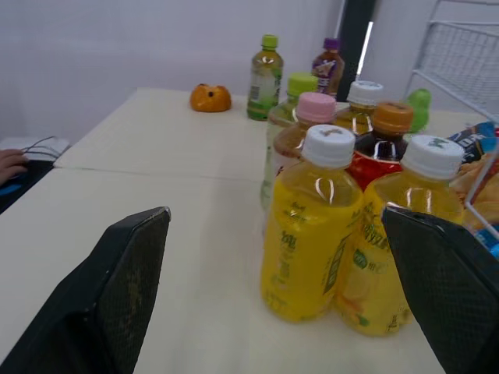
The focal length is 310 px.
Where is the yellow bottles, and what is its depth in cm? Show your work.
Location: (313, 225)
Edges: (268, 215), (352, 231)
Span in the image = √((352 − 268)² + (231 − 215)²) = 86 px
Real span ≈ 5.8 cm
Distance = focal length × real span / span in the image = 310 × 5.8 / 86 = 20.9 cm
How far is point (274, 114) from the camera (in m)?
0.315
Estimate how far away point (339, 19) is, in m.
0.793
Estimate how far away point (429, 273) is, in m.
0.076
